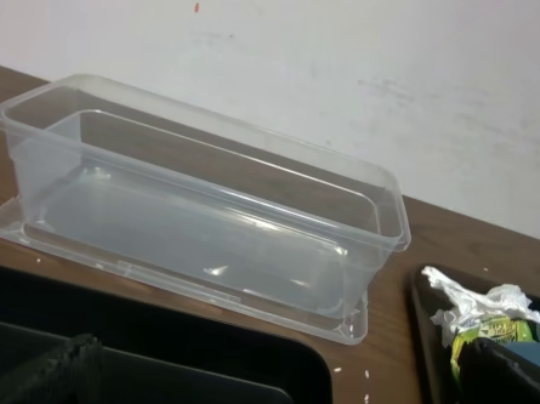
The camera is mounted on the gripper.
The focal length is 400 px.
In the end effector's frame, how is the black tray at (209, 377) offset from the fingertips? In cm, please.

4.9 centimeters left, then 14.0 centimeters down, then 12.0 centimeters forward.

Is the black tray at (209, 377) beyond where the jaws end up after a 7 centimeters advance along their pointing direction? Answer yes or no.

Yes.

